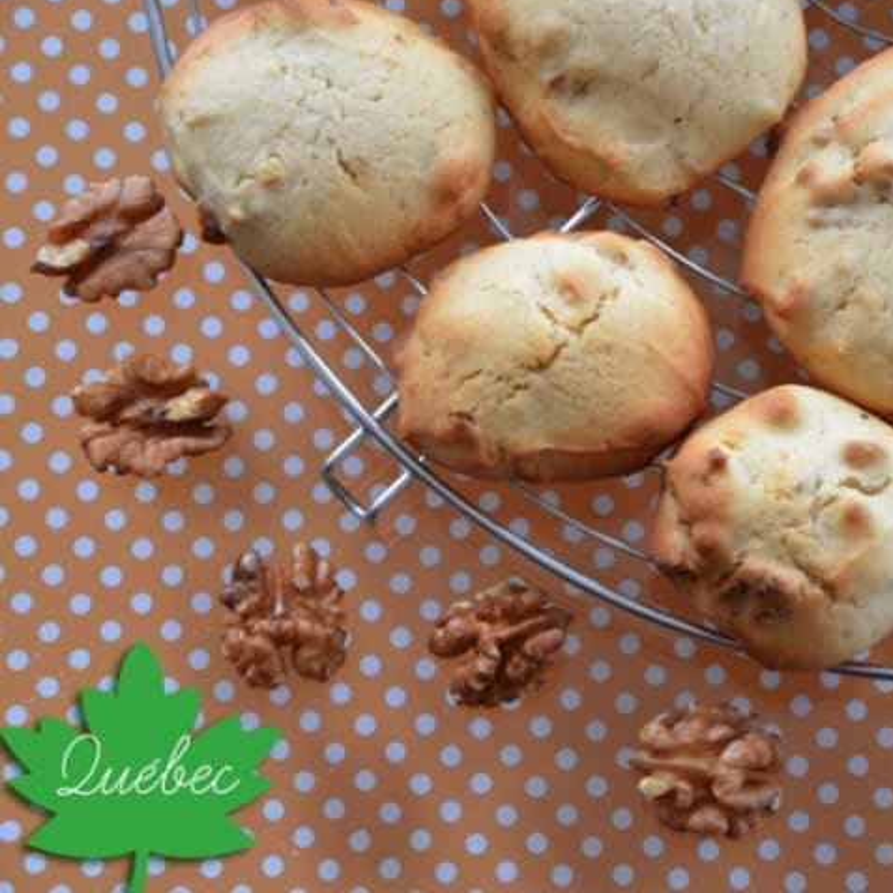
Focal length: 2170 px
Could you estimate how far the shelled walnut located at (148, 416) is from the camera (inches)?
I'd say 18.1 in.
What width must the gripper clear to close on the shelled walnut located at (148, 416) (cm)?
I'd say 3.0 cm.
